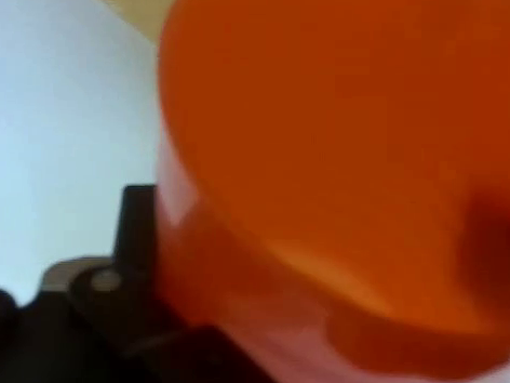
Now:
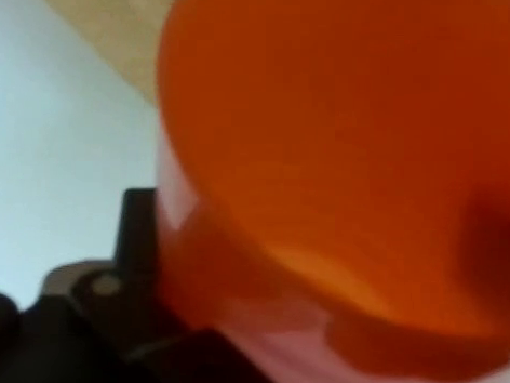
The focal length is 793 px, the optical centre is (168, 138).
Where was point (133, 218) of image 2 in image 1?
on the gripper
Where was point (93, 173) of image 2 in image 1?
hidden
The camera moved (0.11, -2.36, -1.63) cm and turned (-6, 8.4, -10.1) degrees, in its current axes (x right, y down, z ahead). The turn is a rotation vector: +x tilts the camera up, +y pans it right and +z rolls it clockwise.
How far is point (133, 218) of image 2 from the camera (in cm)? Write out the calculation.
In image 1: it moves with the camera, so can't triangulate
Depth ≈ 14.4 cm
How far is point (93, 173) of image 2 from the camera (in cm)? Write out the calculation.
In image 1: hidden, so can't triangulate
Depth ≈ 45.6 cm
